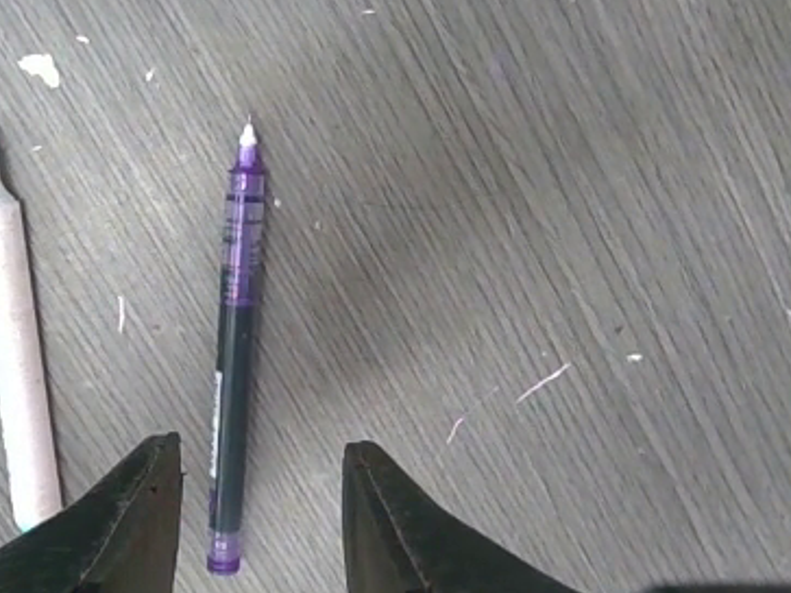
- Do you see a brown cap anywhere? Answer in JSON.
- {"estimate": false}
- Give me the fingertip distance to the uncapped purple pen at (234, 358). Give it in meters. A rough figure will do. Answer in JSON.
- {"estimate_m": 0.08}
